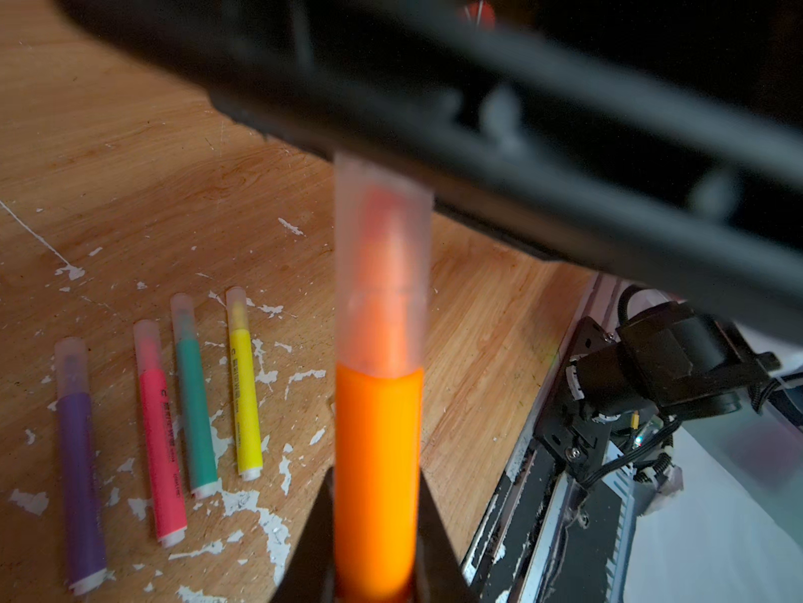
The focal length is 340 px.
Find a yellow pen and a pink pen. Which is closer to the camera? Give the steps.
Yellow pen: at (244, 397), depth ≈ 24.2 cm
Pink pen: at (160, 448), depth ≈ 21.0 cm
Depths: 21.0 < 24.2
Answer: pink pen
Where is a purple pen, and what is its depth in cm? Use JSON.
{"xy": [80, 470], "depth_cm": 19.3}
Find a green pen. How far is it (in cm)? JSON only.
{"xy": [194, 412], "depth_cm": 22.8}
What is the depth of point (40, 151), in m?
0.285
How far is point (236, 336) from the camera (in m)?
0.260
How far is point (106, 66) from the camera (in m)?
0.355
